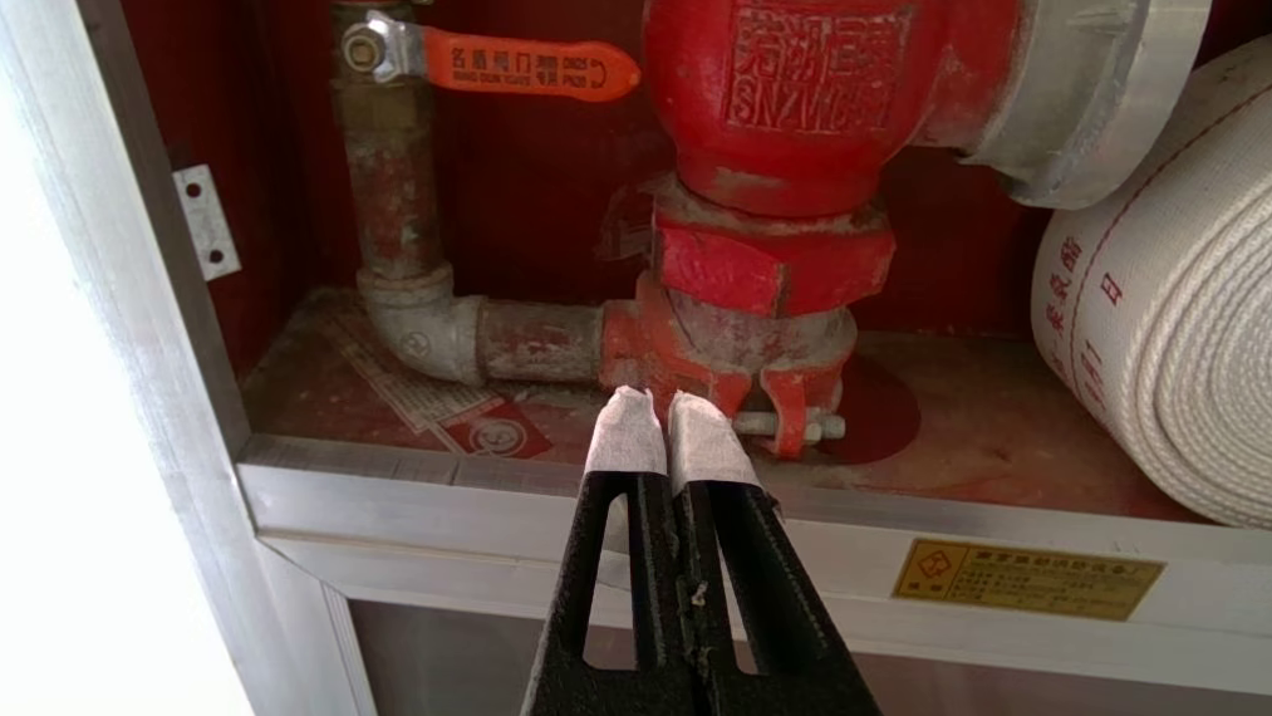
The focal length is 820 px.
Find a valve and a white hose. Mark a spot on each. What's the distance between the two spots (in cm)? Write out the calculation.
Valve: pixel (582, 70), depth ≈ 26.1 cm
White hose: pixel (1212, 284), depth ≈ 26.9 cm
Offset in the image plane ≈ 22.2 cm
Depth offset = 26.9 - 26.1 = 0.8 cm
Straight-line distance = sqrt(offset in the image plane^2 + depth offset^2) = sqrt(22.2^2 + 0.8^2) = 22.2 cm
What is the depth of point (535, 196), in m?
0.394
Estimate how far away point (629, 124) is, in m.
0.371
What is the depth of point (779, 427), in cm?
32.4
